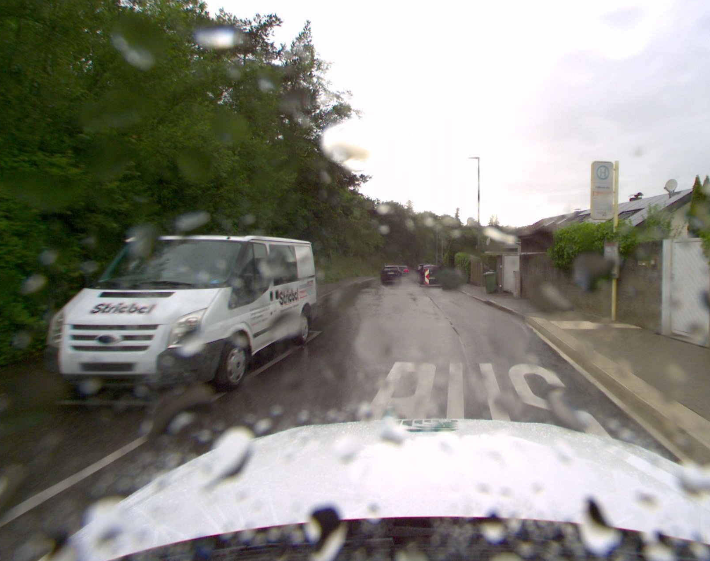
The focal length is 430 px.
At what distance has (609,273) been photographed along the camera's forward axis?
9.19 metres

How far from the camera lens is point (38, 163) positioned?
7.58m

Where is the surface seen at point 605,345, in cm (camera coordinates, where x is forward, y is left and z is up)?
(631, -399, -102)

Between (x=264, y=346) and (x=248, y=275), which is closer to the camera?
(x=248, y=275)

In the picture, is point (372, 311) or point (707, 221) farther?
point (372, 311)

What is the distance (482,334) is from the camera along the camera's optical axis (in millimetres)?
8810

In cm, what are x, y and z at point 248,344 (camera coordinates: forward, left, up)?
(595, 133, -81)

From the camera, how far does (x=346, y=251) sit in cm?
4593

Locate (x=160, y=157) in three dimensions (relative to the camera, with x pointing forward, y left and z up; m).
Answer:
(9.49, 3.96, 2.55)

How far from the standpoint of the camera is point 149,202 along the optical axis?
975 centimetres

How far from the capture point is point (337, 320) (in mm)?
11556

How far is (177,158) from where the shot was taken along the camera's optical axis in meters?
9.98

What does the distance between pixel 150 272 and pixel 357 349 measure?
149 inches

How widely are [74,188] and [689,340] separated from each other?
10.6 m

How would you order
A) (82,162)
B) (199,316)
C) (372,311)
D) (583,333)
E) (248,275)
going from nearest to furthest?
(199,316), (248,275), (583,333), (82,162), (372,311)

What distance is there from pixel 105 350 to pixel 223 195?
6536 mm

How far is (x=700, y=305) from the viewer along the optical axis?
662cm

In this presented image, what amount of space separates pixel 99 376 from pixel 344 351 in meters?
3.70

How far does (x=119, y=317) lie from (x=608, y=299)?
32.3ft

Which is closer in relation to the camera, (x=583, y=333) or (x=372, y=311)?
(x=583, y=333)

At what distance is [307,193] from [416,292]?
811 centimetres

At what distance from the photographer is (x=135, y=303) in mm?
5076

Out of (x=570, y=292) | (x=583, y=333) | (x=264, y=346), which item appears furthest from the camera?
(x=570, y=292)
